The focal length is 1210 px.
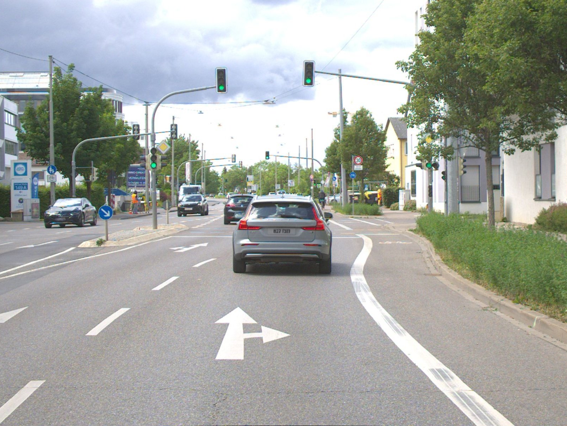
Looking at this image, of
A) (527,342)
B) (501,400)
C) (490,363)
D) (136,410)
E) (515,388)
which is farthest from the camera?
(527,342)

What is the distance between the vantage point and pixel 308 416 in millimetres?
8290

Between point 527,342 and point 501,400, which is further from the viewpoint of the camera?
point 527,342

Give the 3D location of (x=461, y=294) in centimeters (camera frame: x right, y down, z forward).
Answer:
(270, 123, 1845)

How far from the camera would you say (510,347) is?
12.3 metres

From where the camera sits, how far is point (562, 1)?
54.9ft

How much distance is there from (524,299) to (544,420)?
7611 mm

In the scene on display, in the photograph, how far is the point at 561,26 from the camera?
16.6 meters

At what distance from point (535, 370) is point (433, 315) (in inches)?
186

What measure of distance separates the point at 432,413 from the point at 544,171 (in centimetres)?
4453

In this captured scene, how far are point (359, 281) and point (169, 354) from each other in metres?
9.71

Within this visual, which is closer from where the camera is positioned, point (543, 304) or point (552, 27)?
point (543, 304)

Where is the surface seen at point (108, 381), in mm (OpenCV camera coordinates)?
(-1425, 1358, 9867)

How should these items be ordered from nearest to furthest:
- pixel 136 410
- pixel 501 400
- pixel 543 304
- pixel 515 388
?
1. pixel 136 410
2. pixel 501 400
3. pixel 515 388
4. pixel 543 304

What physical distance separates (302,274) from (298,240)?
1.33 metres

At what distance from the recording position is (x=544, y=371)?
10700 millimetres

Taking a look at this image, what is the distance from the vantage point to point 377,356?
11.5 m

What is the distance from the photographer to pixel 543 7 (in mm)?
17375

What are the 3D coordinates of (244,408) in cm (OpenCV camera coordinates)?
(-28, 138, 866)

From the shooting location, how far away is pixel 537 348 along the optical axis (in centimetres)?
1228

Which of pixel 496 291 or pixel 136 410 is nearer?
pixel 136 410

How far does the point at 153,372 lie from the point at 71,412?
1.87m

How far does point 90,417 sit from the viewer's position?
27.1 ft
